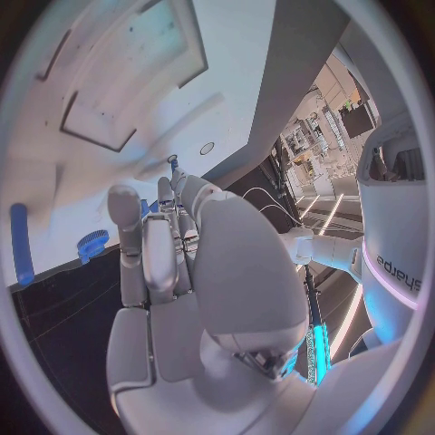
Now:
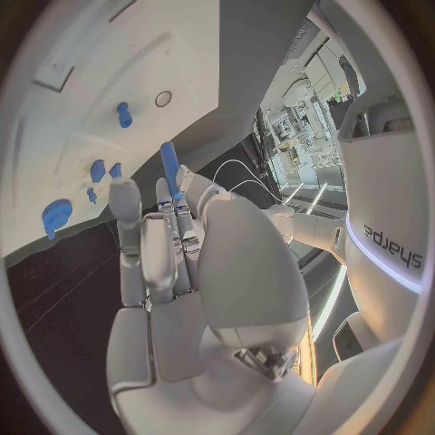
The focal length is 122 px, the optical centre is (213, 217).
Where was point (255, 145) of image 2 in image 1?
[273, 166]
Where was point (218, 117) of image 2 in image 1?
[245, 151]
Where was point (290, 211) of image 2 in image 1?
[309, 234]
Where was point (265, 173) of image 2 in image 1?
[284, 193]
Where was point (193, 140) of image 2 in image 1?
[221, 172]
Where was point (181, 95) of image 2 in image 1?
[221, 142]
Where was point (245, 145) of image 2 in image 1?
[264, 167]
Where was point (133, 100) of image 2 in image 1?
[182, 152]
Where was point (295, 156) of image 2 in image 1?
[310, 168]
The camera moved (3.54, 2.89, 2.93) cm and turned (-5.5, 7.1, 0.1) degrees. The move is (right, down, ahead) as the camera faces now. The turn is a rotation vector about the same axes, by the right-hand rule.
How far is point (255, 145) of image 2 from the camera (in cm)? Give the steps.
Same point in image 1: (273, 166)
Lens distortion: too large to triangulate
Depth ≈ 68.1 cm
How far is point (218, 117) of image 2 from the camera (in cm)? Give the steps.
Same point in image 1: (245, 151)
Lens distortion: too large to triangulate
Depth ≈ 25.9 cm
